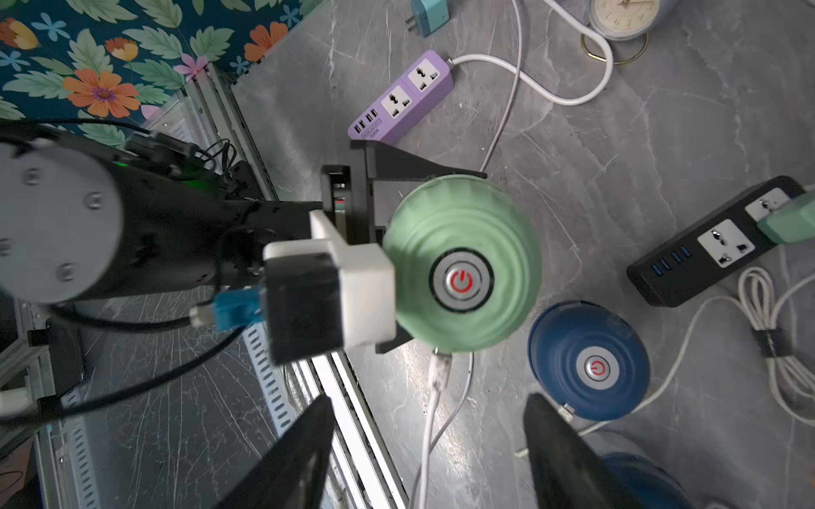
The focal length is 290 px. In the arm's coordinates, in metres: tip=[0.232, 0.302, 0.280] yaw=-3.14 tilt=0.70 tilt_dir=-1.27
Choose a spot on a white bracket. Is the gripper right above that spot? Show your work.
White bracket: at (366, 282)
Where the gripper would land: (473, 337)
Offset right in the picture ≈ -0.021 m
Offset up in the picture ≈ 0.040 m
Picture right, in the arm's axes = (cos(yaw), sin(yaw)) = (cos(-3.14), sin(-3.14)) = (-1.000, -0.002)
Picture up, in the arm's axes = (-sin(yaw), cos(yaw)) = (0.002, -1.000)
Move = offset right × picture right + offset up × picture up = -0.021 × (-1.000, -0.002) + 0.040 × (0.002, -1.000) = (0.021, -0.040) m
Target = tip + move = (0.232, 0.302) + (0.021, -0.040) = (0.253, 0.262) m
Distance to move = √(0.021² + (-0.040)²) = 0.045 m
Lined up (within 0.02 m)? 0.045 ≥ 0.02, so no
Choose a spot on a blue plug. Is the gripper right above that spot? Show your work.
Blue plug: at (235, 309)
Where the gripper would land: (473, 337)
Offset right in the picture ≈ -0.066 m
Offset up in the picture ≈ 0.030 m
Picture right, in the arm's axes = (cos(yaw), sin(yaw)) = (cos(-3.14), sin(-3.14)) = (-1.000, -0.002)
Picture up, in the arm's axes = (-sin(yaw), cos(yaw)) = (0.002, -1.000)
Move = offset right × picture right + offset up × picture up = -0.066 × (-1.000, -0.002) + 0.030 × (0.002, -1.000) = (0.066, -0.030) m
Target = tip + move = (0.232, 0.302) + (0.066, -0.030) = (0.298, 0.272) m
Distance to move = √(0.066² + (-0.030)²) = 0.072 m
Lined up (within 0.02 m)? 0.072 ≥ 0.02, so no
